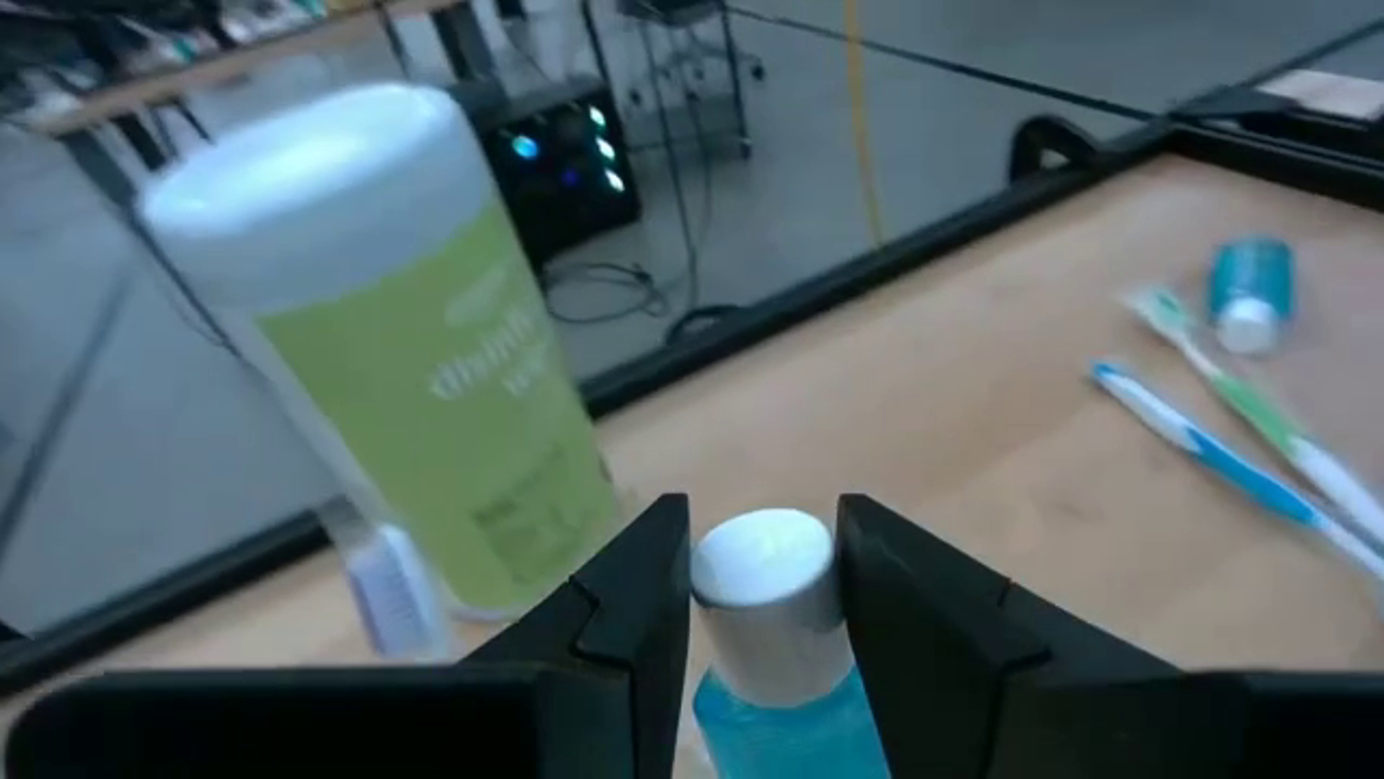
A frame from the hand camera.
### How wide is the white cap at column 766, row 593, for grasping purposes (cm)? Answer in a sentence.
Width-wise, the white cap at column 766, row 593 comes in at 1.9 cm.

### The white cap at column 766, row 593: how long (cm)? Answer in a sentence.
From one end to the other, the white cap at column 766, row 593 is roughly 2.9 cm.

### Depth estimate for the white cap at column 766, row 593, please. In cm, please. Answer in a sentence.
Looking through the camera, the white cap at column 766, row 593 is about 9.6 cm away.

